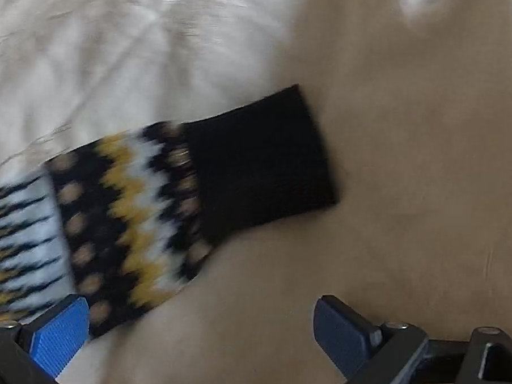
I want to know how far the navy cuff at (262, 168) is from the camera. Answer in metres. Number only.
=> 0.205
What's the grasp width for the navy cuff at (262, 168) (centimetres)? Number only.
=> 6.6
